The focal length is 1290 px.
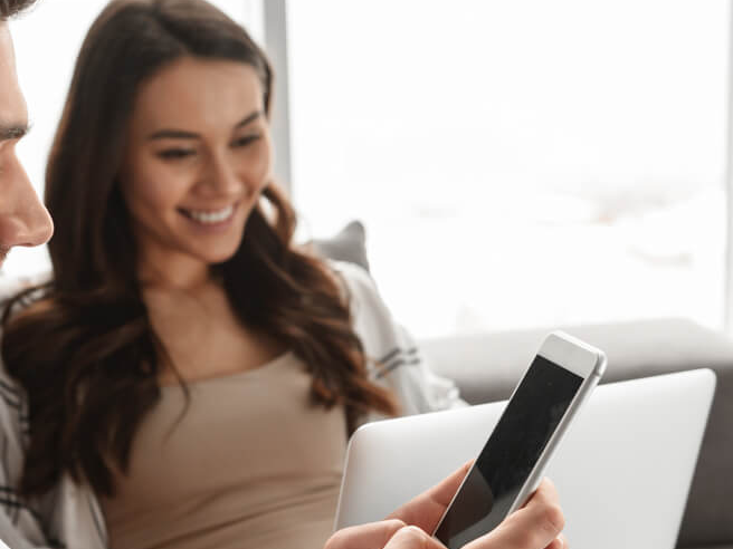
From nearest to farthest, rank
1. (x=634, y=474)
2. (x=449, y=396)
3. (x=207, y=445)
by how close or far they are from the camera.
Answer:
(x=634, y=474)
(x=207, y=445)
(x=449, y=396)

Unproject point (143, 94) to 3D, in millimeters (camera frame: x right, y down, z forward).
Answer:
(-286, -232, 1632)

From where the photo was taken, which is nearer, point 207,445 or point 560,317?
point 207,445

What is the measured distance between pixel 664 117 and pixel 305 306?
4.35 ft

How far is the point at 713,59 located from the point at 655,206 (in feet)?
1.09

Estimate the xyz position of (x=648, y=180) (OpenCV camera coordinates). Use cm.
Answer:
(60, -20, 284)

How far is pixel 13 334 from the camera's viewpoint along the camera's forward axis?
1.58 meters

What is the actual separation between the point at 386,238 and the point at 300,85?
387mm

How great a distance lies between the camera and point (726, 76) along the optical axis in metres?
2.83

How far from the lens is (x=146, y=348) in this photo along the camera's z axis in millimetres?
1634

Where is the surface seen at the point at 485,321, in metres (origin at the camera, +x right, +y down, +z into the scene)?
(0.26, 0.10, 2.86)

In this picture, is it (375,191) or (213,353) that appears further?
(375,191)

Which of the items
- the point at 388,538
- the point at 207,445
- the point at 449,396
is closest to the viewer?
the point at 388,538

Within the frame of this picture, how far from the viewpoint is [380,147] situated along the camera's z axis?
8.80 ft

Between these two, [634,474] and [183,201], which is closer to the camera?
[634,474]

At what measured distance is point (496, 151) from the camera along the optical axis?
2.75 meters

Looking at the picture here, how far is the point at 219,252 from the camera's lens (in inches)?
66.6

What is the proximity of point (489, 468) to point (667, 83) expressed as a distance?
1.98m

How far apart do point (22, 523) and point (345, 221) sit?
1.30 m

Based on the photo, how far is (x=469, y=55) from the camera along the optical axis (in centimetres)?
267

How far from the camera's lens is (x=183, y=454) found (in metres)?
1.59

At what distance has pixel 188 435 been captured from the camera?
160 cm

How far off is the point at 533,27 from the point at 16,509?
1.60 metres
